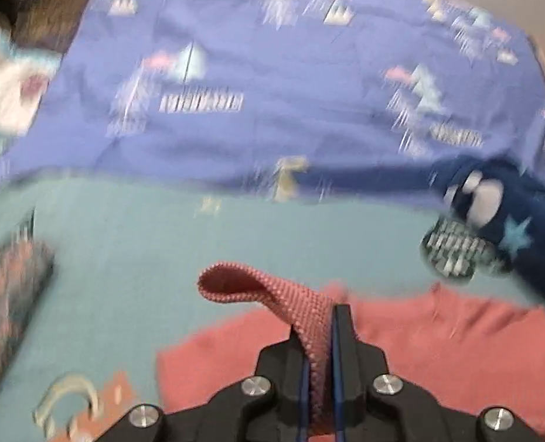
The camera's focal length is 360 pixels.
The nearer to the camera, of pixel (222, 409) and pixel (64, 192), is pixel (222, 409).
Comparing how far pixel (161, 55) and pixel (169, 285) are from the camera, the farther is pixel (161, 55).
Looking at pixel (426, 123) and pixel (194, 348), the one further back is pixel (426, 123).
